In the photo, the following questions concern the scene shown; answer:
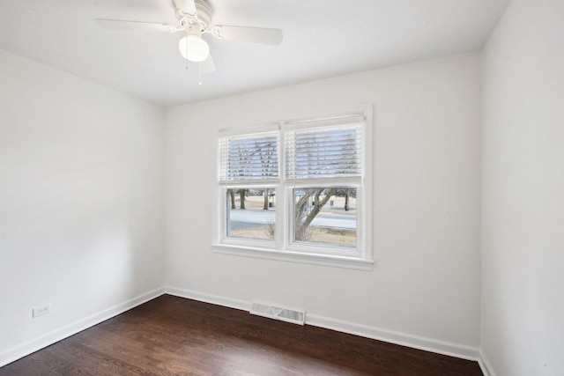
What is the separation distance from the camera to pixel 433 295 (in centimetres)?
219

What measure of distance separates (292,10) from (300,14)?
72 millimetres

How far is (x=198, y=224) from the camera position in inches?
129

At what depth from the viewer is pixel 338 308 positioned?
8.27 ft

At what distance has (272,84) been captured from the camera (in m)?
2.75

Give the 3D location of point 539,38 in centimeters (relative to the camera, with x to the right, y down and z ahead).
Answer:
(125, -73, 125)

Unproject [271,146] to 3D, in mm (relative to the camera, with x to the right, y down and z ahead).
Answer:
(-117, -476, 2947)

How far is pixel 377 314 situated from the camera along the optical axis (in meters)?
2.38

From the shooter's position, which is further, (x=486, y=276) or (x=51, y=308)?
(x=51, y=308)

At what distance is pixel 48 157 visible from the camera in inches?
91.6

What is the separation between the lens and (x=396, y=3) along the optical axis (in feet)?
5.12

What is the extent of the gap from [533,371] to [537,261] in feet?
1.84

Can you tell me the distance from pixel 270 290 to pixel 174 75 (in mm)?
2455

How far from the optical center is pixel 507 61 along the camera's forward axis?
5.25 ft

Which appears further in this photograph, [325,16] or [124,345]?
[124,345]

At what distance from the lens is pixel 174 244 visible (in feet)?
11.3

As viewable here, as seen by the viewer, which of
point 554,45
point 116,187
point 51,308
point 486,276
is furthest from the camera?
point 116,187

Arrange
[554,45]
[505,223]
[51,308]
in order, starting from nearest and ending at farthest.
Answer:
[554,45] < [505,223] < [51,308]

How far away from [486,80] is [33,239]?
3.92m

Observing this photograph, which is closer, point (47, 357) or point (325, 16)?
point (325, 16)

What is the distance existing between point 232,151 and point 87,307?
2.24 meters

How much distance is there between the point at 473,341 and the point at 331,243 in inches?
53.8

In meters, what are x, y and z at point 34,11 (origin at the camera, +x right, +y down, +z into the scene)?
(-1.56, -1.12, 1.62)
